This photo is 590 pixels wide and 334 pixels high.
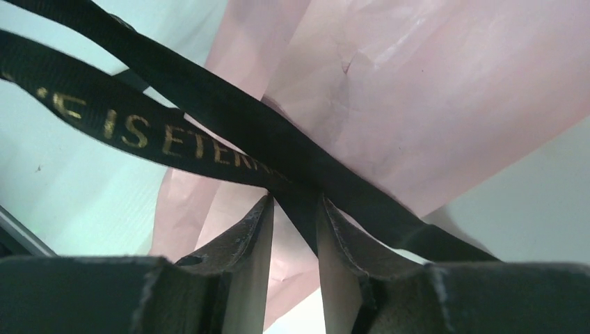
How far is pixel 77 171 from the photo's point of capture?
0.258 m

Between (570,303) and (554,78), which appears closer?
(570,303)

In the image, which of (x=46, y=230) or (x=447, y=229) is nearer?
(x=447, y=229)

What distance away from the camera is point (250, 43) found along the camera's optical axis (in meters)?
0.237

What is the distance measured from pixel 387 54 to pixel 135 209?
0.239 meters

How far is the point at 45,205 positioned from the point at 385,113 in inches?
11.80

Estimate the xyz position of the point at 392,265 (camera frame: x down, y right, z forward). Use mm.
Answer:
(23, 22, 70)

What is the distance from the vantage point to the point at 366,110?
0.225 metres

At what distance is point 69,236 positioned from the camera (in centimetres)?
26.1

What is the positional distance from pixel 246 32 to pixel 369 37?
96mm

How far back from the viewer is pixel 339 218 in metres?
0.110

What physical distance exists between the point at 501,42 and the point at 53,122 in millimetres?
365

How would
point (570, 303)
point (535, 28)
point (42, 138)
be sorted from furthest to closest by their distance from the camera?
point (42, 138)
point (535, 28)
point (570, 303)

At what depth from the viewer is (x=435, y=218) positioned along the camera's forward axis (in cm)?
22.8

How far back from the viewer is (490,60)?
0.213m

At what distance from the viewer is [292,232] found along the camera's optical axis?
0.717 feet

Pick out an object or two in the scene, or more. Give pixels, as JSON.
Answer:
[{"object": "ribbon strand", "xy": [209, 118]}]

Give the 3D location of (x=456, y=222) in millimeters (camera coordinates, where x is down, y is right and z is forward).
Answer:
(42, 121, 227)
